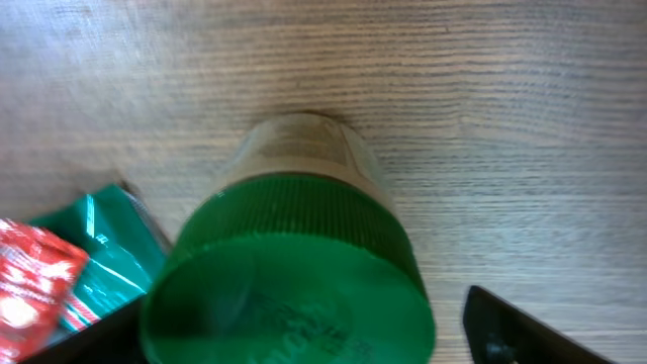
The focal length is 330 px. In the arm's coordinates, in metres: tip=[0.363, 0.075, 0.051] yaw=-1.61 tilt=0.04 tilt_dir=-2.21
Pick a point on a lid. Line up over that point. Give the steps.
Lid: at (288, 273)
Going straight down, the gripper lands at: (316, 196)
Gap right in the picture ~ -0.007 m
Gap up in the picture ~ 0.030 m (as if seen from straight overhead; perspective puts the point's pixel below the landing spot)
Picture right, in the arm's axes = (cos(yaw), sin(yaw)) = (cos(-1.61), sin(-1.61)) = (-0.039, -0.999)
Picture up, in the arm's axes = (-sin(yaw), cos(yaw)) = (0.999, -0.039)
Move = gap right * picture right + gap up * picture up = -0.007 * (-0.039, -0.999) + 0.030 * (0.999, -0.039) = (0.030, 0.006) m
Target = tip + move = (0.363, 0.075) + (0.030, 0.006) = (0.393, 0.081) m
Length of the move = sqrt(0.030**2 + 0.006**2) = 0.031 m
Already lined up (within 0.02 m)? 0.031 >= 0.02, so no
